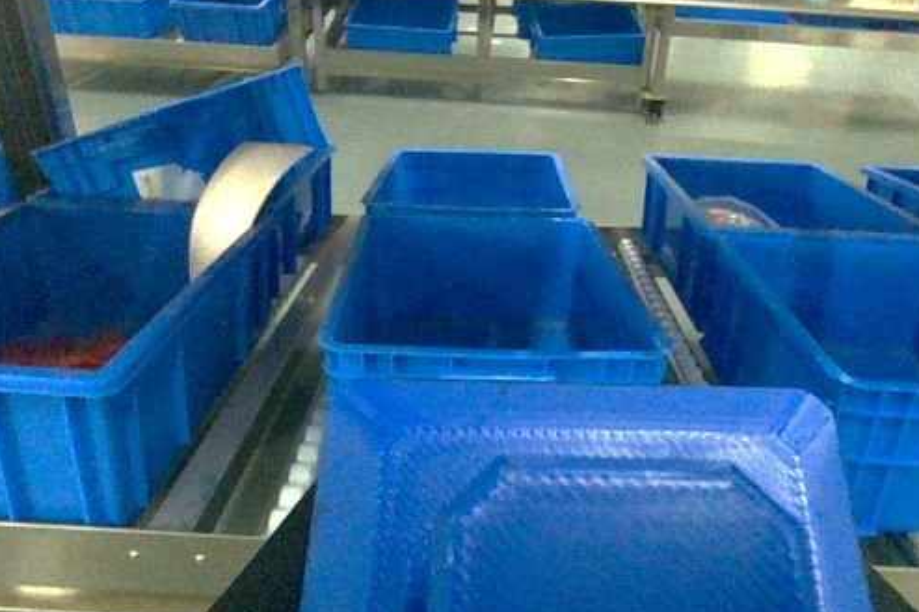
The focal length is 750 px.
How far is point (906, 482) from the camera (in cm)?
67.4
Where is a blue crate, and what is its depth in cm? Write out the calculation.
Pixel: (534, 555)
Edge pixels: (309, 552), (858, 552)
Apparent size = 858 − 309 = 549 px
True size ≈ 4.7 cm
Distance = focal length × true size / apparent size = 750 × 4.7 / 549 = 6.4 cm
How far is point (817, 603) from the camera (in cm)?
6.1
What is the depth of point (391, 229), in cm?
104.5
